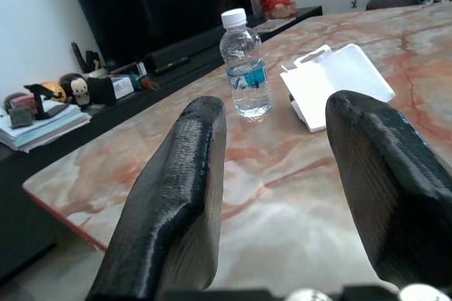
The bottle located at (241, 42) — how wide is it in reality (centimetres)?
4.7 centimetres

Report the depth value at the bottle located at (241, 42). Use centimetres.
37.9 centimetres

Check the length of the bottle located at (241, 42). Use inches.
5.4 inches

